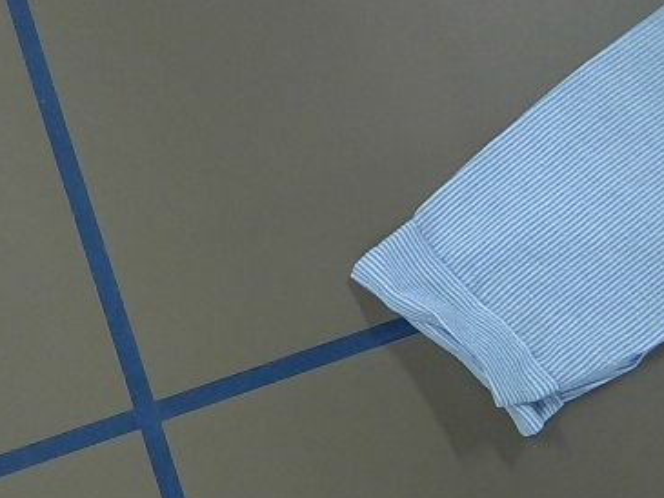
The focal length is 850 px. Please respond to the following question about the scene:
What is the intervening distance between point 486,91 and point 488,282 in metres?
0.10

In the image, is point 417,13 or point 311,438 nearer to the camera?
point 311,438

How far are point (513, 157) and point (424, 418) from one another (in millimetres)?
137

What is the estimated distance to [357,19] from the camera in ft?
1.44

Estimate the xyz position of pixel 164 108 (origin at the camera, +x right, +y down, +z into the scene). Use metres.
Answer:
(-0.083, -0.070, 0.421)

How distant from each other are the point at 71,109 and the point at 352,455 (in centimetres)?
21.7

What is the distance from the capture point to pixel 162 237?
40.7cm

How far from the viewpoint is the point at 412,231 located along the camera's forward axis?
410 millimetres

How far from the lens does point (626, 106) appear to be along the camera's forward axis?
43.6cm

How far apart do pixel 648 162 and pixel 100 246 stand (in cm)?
27.3

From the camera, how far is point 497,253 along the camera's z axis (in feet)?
1.35

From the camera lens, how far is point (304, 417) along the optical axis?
39.4 centimetres

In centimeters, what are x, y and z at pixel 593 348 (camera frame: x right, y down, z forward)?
(12.4, 4.7, 40.3)

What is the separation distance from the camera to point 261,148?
42.0 centimetres

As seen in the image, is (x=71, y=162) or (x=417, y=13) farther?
(x=417, y=13)

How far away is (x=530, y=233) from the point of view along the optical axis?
1.363ft

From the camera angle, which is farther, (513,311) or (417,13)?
(417,13)

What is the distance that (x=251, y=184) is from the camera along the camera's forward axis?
0.42 metres

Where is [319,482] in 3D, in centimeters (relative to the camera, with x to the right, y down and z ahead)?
(-0.6, 10.8, 38.7)

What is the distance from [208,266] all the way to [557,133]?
0.609ft

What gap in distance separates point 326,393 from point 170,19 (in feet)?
0.67
